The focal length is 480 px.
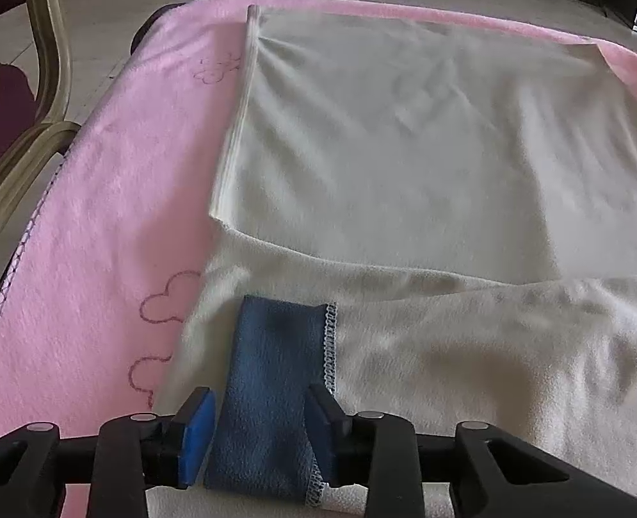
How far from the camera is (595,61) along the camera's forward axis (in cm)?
45.8

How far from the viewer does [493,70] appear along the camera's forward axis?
1.351 feet

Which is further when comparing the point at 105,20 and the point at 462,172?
the point at 105,20

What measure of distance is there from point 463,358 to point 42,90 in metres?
0.390

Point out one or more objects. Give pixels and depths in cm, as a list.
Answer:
- blue cuff (275, 377): 19.3 cm
- cream garment (448, 165): 30.9 cm
- pink towel (102, 242): 25.4 cm
- chair (51, 24): 33.2 cm

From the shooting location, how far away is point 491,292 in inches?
9.10

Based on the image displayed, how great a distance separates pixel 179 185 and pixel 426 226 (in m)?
0.152

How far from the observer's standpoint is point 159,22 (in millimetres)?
458

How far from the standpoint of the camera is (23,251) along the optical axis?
9.69 inches

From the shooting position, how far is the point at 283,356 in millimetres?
200

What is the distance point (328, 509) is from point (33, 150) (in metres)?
0.306

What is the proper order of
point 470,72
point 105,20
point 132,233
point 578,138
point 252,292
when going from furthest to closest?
point 105,20
point 470,72
point 578,138
point 132,233
point 252,292

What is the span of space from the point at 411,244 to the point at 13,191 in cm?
25.9

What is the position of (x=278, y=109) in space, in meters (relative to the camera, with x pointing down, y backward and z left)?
(-0.112, -0.343, 0.028)

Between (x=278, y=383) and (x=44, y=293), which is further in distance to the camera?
(x=44, y=293)

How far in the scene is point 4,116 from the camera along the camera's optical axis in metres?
0.288

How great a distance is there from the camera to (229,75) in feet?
1.251

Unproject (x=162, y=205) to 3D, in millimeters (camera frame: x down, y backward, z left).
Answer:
(-33, -275, 93)
